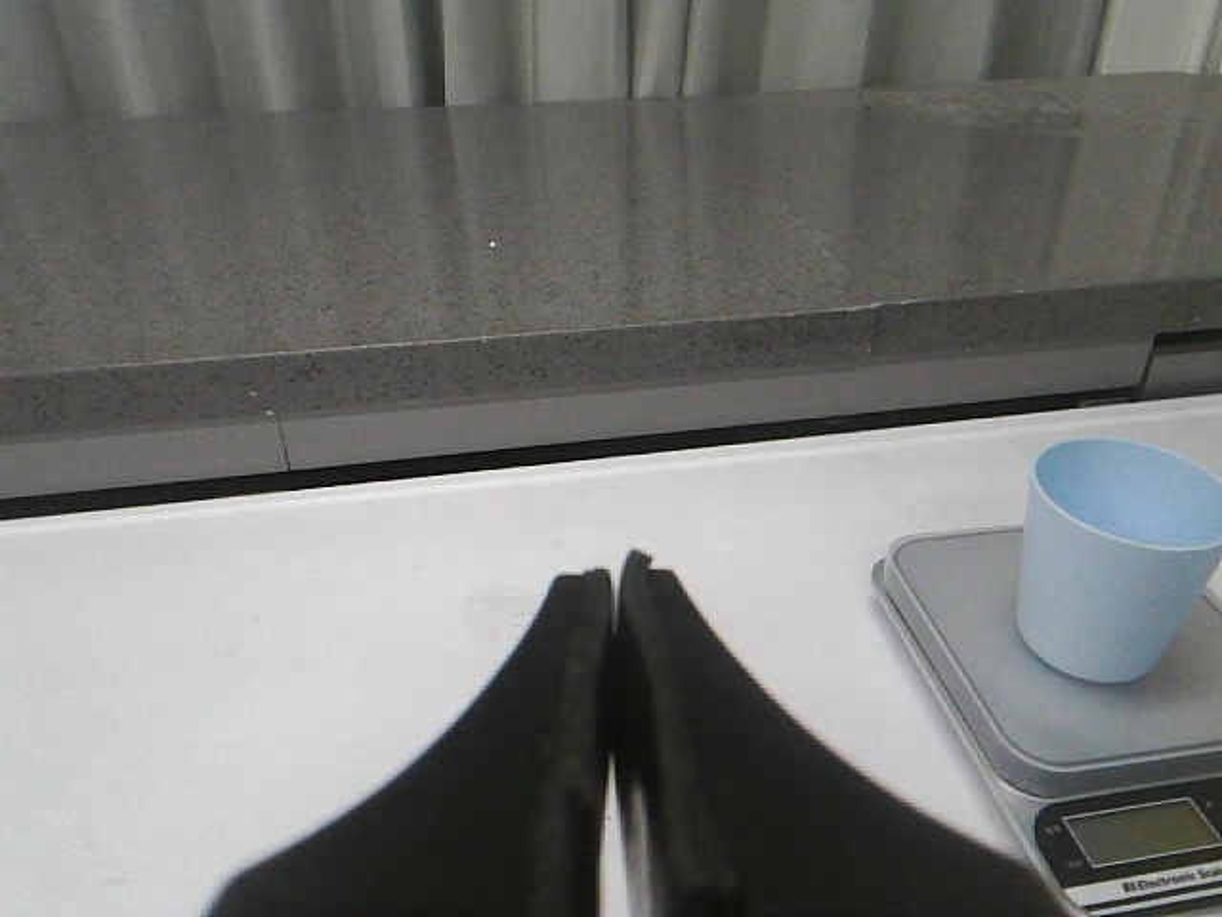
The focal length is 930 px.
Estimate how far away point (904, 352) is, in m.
0.62
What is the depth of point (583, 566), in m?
0.53
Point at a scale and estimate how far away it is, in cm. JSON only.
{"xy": [1100, 772], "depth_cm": 36.9}
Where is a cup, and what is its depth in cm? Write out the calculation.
Pixel: (1114, 572)
Edge pixels: (1110, 680), (1131, 443)
Size in pixels = √((1131 - 1110)² + (680 - 443)²) = 238 px
Physical size ≈ 10.0 cm
Distance from the camera = focal length × physical size / size in pixels = 930 × 10.0 / 238 = 39.1 cm
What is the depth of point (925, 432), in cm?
64.7
